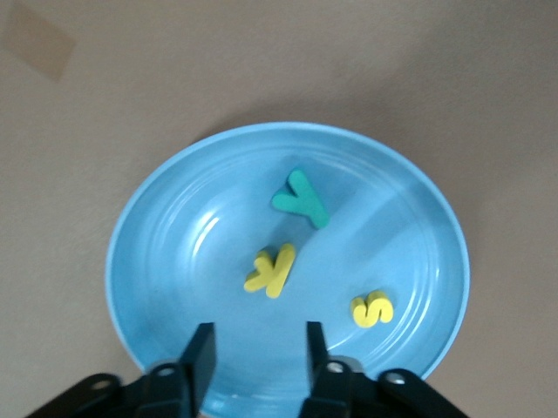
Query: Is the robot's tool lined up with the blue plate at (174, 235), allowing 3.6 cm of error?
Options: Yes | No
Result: No
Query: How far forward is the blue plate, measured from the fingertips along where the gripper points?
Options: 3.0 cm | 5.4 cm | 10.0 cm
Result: 3.0 cm
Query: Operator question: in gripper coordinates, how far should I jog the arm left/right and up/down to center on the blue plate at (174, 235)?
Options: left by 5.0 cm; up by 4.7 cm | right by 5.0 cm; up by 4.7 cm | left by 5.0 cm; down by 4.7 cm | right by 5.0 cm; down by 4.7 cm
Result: left by 5.0 cm; up by 4.7 cm
